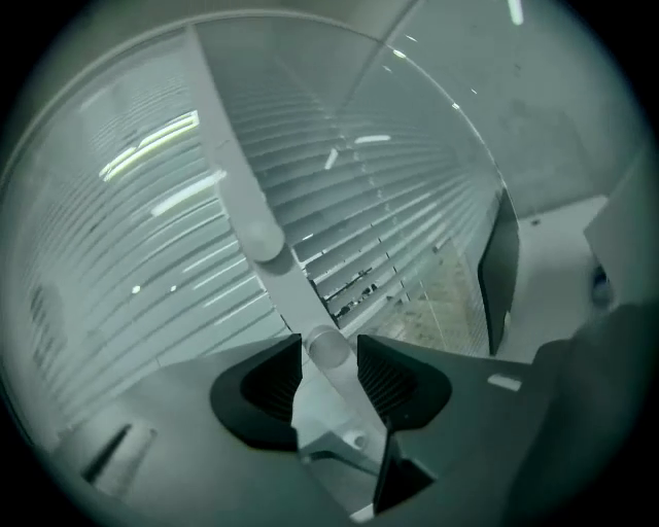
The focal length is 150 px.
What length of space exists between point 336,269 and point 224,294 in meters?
0.114

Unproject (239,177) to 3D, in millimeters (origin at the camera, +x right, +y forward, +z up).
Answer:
(-79, 115, 74)

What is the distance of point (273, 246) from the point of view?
108 millimetres

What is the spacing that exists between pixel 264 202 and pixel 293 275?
0.067 m

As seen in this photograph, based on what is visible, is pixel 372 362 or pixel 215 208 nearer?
pixel 372 362

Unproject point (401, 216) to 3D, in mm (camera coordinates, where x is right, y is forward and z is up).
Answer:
(102, 204, 64)

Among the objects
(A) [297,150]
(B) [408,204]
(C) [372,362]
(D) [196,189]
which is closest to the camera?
(C) [372,362]

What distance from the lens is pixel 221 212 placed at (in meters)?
0.136

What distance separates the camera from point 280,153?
15.2 cm

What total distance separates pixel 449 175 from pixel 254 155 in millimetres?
392

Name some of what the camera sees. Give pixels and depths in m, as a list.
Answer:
- translucent plastic blind wand (290, 289): 0.120 m

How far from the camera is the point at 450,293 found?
0.717 feet

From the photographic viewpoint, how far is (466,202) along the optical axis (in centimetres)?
29.1

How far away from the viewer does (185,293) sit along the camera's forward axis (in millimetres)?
114

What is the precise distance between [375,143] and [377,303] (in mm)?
238

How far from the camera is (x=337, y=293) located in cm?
16.3

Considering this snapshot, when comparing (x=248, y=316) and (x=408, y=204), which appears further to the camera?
(x=408, y=204)

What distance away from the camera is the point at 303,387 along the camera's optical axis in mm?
144
